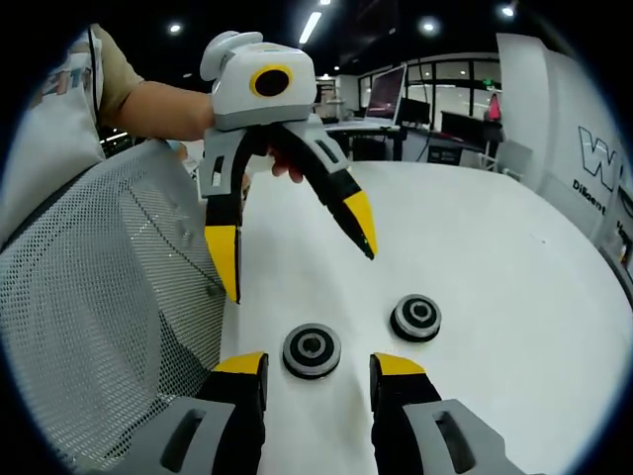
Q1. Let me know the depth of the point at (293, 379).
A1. That's 13.4 cm.

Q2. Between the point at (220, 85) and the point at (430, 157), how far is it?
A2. That's roughly 203.7 cm.

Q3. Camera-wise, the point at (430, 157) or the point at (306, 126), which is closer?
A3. That's the point at (306, 126).

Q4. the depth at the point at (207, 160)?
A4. It's 12.6 cm away.

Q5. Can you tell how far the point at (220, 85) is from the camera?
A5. The depth is 9.1 cm.

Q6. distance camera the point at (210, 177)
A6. The depth is 12.5 cm.

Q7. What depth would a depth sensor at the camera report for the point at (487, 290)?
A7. About 18.4 cm.

